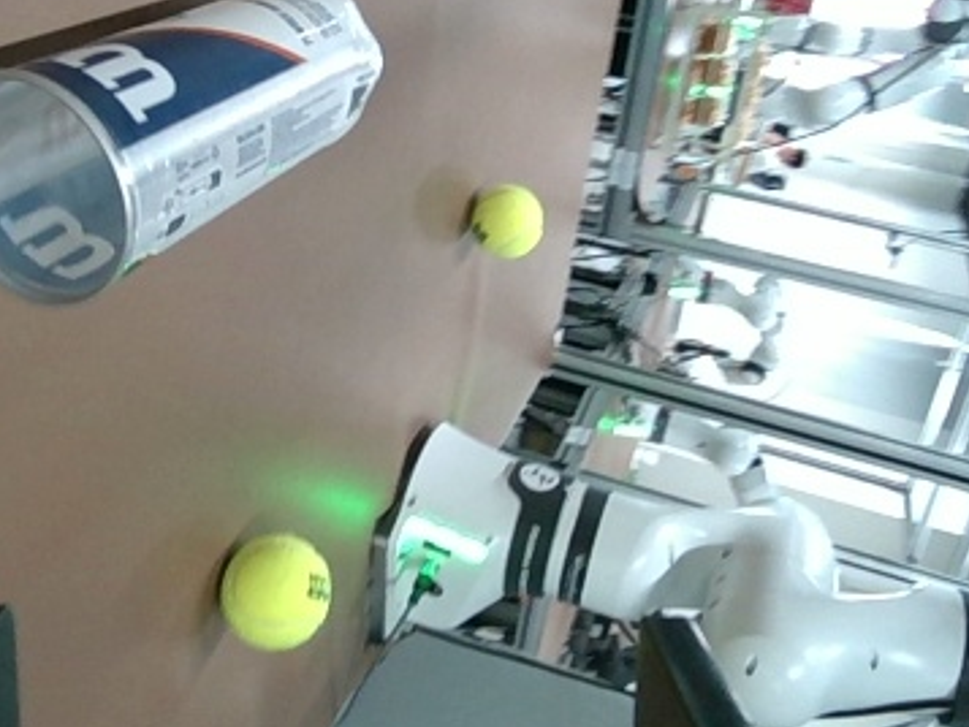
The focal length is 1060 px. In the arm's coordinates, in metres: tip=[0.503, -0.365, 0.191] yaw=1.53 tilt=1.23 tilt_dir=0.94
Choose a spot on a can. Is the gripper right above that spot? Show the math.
Can: at (156, 131)
Where the gripper would land: left of the picture
Error right in the picture: about 0.162 m
Error up in the picture: about -0.015 m
Picture right, in the arm's axes = (cos(yaw), sin(yaw)) = (cos(1.53), sin(1.53)) = (0.041, 0.999)
Picture up, in the arm's axes = (-sin(yaw), cos(yaw)) = (-0.999, 0.041)
Move = error right * picture right + error up * picture up = 0.162 * (0.041, 0.999) + (-0.015) * (-0.999, 0.041) = (0.022, 0.161) m
Goal = tip + move = (0.503, -0.365) + (0.022, 0.161) = (0.525, -0.204) m
Distance to move = sqrt(0.022^2 + 0.161^2) = 0.162 m
Lined up (within 0.02 m)? 0.162 >= 0.02, so no
